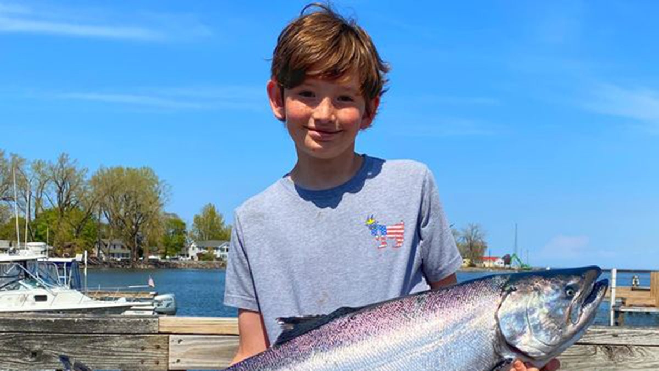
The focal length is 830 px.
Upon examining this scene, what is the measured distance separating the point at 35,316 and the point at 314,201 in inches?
74.0

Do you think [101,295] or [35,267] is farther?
[101,295]

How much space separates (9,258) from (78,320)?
2143cm

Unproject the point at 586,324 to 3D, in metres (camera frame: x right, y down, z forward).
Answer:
(0.77, 0.41, 2.49)

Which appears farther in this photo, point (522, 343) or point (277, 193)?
point (277, 193)

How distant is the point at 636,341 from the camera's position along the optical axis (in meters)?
4.04

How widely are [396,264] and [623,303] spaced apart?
31.6m

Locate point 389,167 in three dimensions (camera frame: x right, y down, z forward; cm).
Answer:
(23, -7, 315)

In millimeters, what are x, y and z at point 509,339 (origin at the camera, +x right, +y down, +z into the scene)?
(529, 451, 2432)

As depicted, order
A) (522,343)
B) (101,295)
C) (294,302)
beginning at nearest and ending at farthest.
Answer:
(522,343)
(294,302)
(101,295)

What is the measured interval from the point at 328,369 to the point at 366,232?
0.64 metres

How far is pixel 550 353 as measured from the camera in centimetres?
246

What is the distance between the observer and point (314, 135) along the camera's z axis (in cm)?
302

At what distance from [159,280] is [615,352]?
3069 inches

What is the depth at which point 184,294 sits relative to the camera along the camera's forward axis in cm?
5300

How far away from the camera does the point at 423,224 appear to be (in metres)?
3.05

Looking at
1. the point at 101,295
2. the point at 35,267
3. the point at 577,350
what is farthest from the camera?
the point at 101,295

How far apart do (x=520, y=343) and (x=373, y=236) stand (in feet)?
2.53

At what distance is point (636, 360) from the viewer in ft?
13.3

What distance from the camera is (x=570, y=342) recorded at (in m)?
2.45

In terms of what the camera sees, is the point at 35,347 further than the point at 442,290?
Yes

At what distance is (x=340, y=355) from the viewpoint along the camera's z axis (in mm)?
2547

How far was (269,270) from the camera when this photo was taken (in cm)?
310
